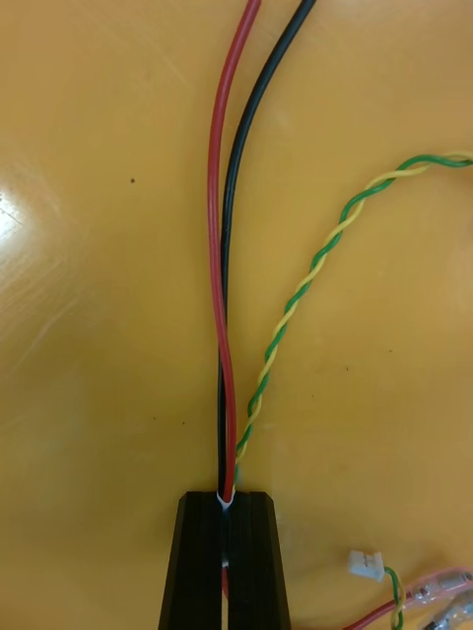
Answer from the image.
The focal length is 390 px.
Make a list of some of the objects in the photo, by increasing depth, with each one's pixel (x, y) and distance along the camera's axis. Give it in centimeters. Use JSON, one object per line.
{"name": "white plastic connector", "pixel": [371, 566], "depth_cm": 10.5}
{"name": "clear plastic wire connector", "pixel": [448, 583], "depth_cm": 11.1}

